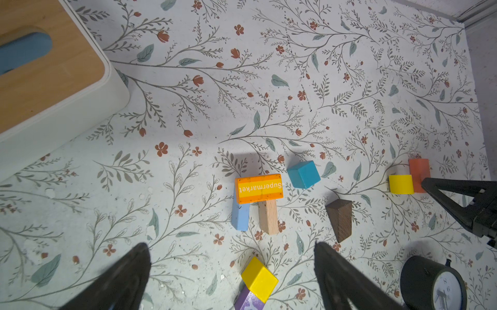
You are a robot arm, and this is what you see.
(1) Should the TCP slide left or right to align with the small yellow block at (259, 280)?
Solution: I'd say right.
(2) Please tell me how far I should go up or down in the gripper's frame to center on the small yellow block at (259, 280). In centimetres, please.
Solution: It's 13.8 cm down in the gripper's frame.
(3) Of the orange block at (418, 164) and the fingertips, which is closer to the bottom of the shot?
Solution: The fingertips are nearer the bottom of the shot than the orange block at (418, 164).
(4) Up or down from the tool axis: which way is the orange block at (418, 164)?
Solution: Go down.
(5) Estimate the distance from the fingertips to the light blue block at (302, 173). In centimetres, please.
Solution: Something like 18.1 cm.
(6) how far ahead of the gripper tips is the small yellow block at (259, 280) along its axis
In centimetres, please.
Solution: Roughly 6.3 cm.
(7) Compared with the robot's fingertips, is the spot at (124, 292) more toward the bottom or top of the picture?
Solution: The spot at (124, 292) is closer to the bottom edge than the robot's fingertips.
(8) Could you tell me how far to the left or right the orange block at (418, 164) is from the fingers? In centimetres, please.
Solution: Should be 34.9 cm to the right.
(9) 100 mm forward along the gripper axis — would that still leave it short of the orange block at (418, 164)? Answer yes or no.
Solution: yes
